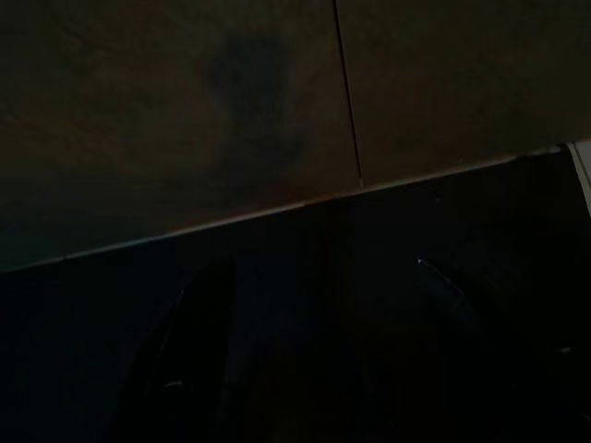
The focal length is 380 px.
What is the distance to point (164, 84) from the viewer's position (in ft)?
1.000

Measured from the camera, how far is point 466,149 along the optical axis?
22.49 inches

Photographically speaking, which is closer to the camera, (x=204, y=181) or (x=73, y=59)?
(x=73, y=59)

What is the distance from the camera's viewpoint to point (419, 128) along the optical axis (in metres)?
0.469

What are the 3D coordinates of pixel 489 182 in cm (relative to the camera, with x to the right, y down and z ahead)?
(36.9, -6.1, 69.4)

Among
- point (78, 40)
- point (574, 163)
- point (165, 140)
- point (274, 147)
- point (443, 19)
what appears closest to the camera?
point (78, 40)

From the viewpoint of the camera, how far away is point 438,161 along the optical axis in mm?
605

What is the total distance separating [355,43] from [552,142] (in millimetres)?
507

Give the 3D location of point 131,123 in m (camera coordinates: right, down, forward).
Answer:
(-0.152, -0.086, 0.349)

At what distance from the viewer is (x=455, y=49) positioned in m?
0.323

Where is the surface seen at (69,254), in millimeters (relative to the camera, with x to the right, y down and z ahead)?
(-488, 86, 809)

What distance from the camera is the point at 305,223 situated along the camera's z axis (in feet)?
2.457

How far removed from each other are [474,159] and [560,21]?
33.7 cm

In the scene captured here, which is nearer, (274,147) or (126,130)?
(126,130)

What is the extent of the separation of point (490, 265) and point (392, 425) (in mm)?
330

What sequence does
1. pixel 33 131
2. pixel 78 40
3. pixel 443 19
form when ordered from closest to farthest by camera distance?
pixel 78 40
pixel 443 19
pixel 33 131

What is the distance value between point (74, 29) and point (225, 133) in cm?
17.4

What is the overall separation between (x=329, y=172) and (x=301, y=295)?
0.917 ft

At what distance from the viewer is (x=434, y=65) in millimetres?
342

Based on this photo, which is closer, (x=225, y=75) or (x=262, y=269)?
(x=225, y=75)

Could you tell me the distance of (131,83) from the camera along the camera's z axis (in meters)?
0.297

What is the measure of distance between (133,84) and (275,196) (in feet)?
1.194

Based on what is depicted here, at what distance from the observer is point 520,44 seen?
1.094ft
